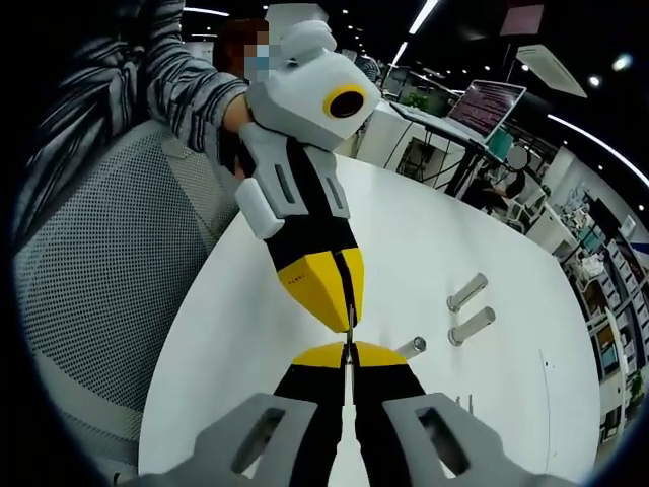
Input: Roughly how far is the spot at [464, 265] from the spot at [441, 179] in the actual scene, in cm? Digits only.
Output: 184.3
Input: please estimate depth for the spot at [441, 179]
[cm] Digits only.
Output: 184.9
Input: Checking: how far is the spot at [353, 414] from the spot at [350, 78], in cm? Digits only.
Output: 24.8
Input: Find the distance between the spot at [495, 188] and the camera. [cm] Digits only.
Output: 171.4
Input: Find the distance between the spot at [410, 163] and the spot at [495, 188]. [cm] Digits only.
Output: 105.3
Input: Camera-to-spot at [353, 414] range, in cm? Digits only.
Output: 14.6
